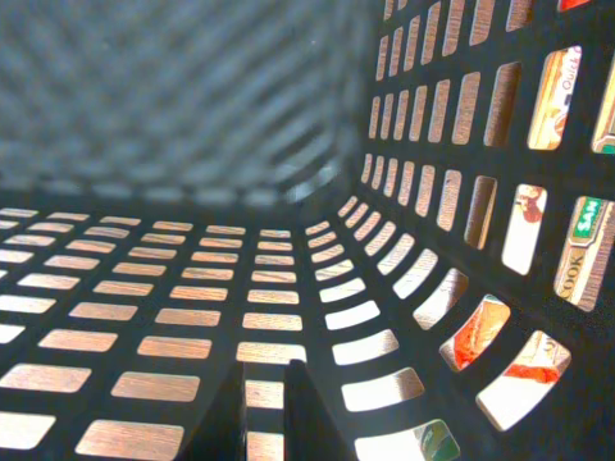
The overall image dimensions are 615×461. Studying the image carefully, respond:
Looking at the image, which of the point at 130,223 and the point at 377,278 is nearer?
the point at 377,278

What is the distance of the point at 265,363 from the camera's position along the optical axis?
15.7 centimetres

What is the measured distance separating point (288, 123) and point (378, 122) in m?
0.063

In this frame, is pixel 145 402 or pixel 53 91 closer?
pixel 145 402

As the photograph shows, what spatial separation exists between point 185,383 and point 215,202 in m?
0.176

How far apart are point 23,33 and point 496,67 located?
0.970ft

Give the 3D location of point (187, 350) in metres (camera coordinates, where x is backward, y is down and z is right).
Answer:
(-0.158, 0.046, -0.046)

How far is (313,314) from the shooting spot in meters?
0.193

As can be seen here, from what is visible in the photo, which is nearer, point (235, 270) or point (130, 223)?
point (235, 270)

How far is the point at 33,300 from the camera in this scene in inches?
6.86

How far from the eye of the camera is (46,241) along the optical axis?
0.756 feet

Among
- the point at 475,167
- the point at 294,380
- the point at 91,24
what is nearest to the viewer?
the point at 294,380

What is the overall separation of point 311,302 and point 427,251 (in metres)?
0.059

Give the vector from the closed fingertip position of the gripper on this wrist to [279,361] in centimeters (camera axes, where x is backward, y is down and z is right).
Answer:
(-6.5, 1.6, -0.2)

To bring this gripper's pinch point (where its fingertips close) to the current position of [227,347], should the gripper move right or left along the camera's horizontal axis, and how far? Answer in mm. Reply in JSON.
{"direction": "left", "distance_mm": 23}

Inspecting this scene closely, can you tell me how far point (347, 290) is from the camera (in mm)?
207

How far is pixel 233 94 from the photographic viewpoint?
284 mm

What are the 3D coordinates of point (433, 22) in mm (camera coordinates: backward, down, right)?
(-197, -97, 58)

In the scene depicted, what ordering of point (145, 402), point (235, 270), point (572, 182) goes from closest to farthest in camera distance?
1. point (572, 182)
2. point (145, 402)
3. point (235, 270)

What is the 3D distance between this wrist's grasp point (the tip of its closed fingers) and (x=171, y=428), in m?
0.050

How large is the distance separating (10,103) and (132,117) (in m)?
0.088

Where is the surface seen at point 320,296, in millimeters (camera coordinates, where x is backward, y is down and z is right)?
(-208, 33, 6)

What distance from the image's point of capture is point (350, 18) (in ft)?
0.904

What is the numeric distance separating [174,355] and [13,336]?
2.49 inches

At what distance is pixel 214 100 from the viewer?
0.285 m

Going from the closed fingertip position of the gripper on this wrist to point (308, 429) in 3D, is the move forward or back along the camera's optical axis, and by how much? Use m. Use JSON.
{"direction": "back", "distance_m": 0.030}

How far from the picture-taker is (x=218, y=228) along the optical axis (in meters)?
0.285
